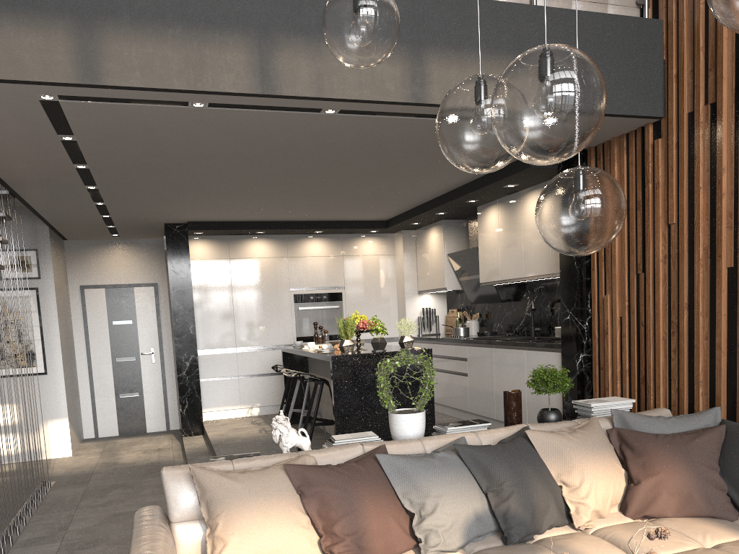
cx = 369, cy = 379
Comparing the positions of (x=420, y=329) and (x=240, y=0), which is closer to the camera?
(x=240, y=0)

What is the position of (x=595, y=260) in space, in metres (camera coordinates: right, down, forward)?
(1.74, -0.92, 4.86)

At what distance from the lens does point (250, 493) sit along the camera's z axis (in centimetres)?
274

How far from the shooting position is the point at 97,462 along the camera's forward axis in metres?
6.98

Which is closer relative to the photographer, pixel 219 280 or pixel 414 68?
pixel 414 68

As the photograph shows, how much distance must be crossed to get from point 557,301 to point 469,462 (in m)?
3.58

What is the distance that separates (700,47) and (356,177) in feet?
8.80

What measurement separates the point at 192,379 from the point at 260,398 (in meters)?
0.97

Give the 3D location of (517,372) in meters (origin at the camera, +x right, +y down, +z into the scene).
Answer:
(1.38, -0.07, 5.86)

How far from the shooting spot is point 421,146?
452 centimetres

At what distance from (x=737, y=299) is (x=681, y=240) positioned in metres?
0.55

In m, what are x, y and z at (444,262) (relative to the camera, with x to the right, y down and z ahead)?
(0.90, -1.40, 7.57)

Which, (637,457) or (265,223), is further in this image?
(265,223)

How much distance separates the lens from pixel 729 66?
3627mm

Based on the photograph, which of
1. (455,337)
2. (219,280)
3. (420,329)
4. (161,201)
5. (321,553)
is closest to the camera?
(321,553)

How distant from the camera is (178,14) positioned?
3141 mm

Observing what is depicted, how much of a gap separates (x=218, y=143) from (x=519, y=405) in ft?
8.51

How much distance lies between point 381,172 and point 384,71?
5.81ft

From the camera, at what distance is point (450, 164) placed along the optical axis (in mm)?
5136

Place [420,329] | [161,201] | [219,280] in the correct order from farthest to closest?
[420,329]
[219,280]
[161,201]

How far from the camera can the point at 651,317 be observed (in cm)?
434

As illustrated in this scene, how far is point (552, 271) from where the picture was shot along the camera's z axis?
5.52m

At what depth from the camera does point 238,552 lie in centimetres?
263
